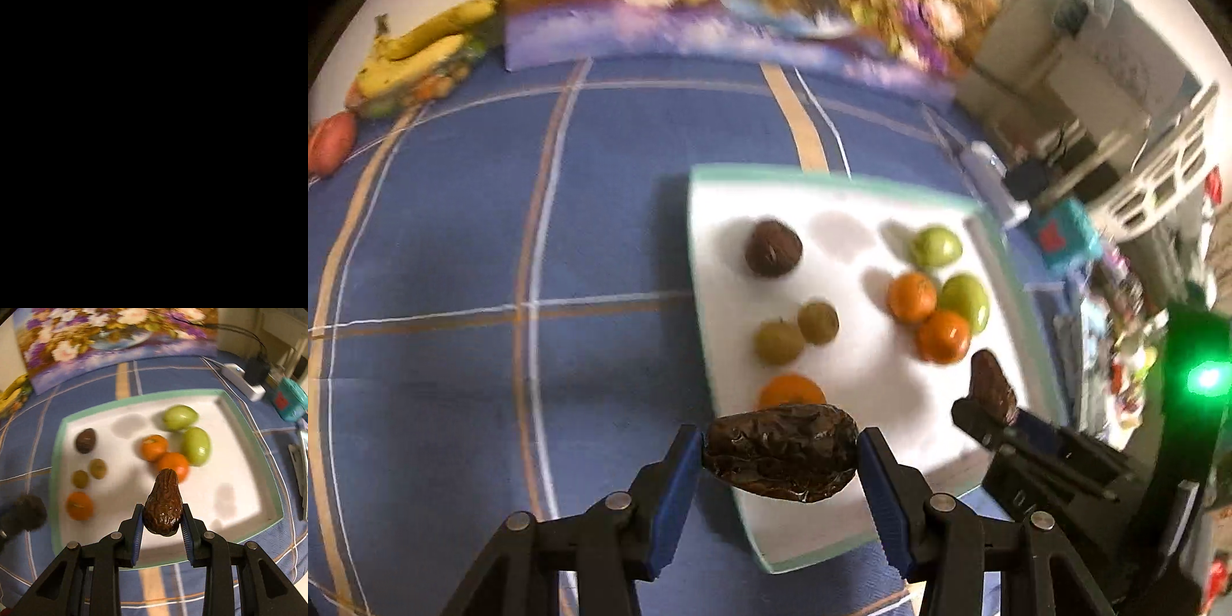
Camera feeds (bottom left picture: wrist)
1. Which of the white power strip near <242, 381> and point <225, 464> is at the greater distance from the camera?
white power strip near <242, 381>
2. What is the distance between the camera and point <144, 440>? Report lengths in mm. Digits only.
181
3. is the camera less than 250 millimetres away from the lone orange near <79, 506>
yes
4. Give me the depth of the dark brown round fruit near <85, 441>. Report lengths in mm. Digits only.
185
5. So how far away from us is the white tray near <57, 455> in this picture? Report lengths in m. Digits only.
0.19
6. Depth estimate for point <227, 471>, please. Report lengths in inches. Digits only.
7
